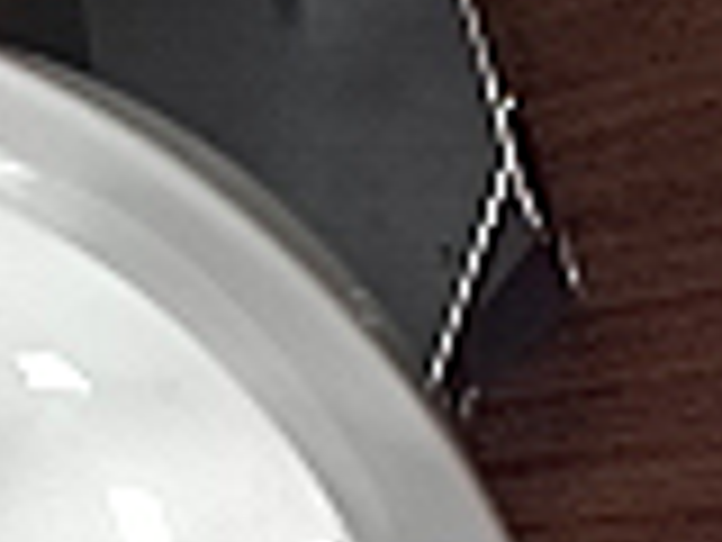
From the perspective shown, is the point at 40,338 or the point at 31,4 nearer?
the point at 40,338

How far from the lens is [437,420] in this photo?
127 mm

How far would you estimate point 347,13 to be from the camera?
1.502ft

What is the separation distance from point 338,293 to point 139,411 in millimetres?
55

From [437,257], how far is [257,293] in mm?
321

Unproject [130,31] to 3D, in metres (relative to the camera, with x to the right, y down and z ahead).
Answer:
(-0.143, -0.149, 0.488)

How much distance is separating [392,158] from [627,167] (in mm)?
178

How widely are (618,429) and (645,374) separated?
0.044m

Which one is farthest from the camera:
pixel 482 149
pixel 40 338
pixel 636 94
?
pixel 636 94

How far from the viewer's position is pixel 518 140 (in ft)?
1.492

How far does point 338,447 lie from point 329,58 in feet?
1.187

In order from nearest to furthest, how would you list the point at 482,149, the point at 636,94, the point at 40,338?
the point at 40,338, the point at 482,149, the point at 636,94

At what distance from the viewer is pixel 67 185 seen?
120 mm

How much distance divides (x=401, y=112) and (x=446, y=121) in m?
0.025

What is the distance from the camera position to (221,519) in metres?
0.158

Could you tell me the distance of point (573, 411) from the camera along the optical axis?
57.3 cm

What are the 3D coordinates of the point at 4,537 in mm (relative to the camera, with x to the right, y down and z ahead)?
(-71, 53, 158)

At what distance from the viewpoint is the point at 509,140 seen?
1.460ft

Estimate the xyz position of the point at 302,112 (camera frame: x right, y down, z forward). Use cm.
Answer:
(-3.4, -9.0, 45.8)

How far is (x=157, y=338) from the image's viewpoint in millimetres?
152

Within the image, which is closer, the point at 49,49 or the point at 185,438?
the point at 185,438

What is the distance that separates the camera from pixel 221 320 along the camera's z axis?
125 mm
